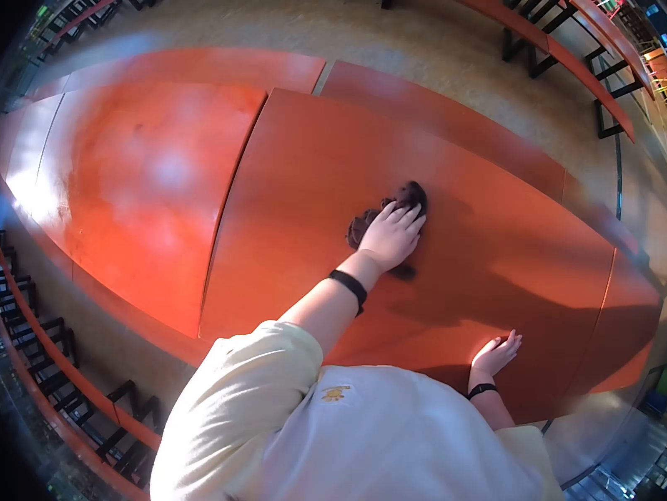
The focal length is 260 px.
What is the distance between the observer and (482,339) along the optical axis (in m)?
0.519

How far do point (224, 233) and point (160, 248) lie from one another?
0.186 m

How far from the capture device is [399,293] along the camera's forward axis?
499mm

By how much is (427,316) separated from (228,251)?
1.427 feet

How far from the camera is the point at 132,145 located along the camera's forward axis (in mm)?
496

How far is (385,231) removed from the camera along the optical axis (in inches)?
17.85

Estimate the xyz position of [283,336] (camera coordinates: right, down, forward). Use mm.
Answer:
(-62, 104, 298)

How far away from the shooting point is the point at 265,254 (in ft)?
1.631

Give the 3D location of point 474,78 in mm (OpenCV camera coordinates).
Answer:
(857, -1074, 1158)

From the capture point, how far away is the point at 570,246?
18.99 inches

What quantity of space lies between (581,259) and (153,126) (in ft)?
4.113

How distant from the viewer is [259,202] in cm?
49.0

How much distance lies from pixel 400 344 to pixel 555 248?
481mm

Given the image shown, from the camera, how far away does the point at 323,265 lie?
1.607 feet

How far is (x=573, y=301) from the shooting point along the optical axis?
50.7cm

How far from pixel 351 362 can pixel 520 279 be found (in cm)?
44.4

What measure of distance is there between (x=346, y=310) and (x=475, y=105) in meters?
1.488

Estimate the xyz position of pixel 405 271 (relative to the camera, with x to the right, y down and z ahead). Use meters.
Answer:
(0.142, 0.041, 0.493)
